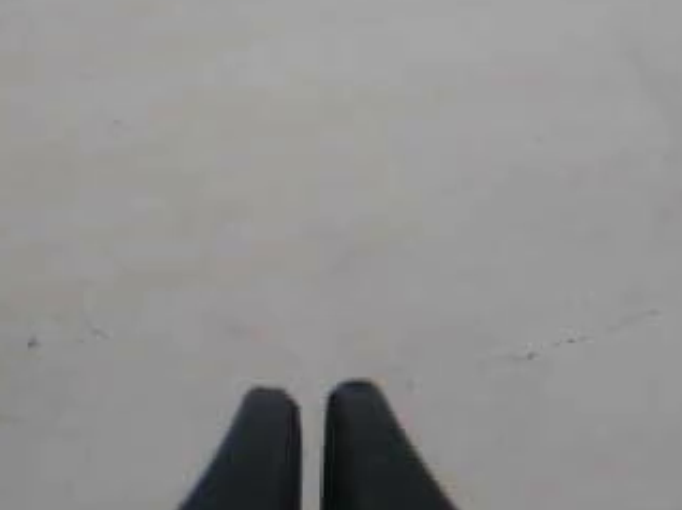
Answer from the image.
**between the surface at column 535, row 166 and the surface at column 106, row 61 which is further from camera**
surface at column 106, row 61

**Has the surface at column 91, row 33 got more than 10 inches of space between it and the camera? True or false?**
True.

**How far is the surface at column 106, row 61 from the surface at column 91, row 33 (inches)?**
1.4

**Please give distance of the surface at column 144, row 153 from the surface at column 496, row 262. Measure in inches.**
6.8

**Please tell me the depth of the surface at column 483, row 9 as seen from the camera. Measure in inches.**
20.0

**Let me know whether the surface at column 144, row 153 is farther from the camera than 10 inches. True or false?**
True.

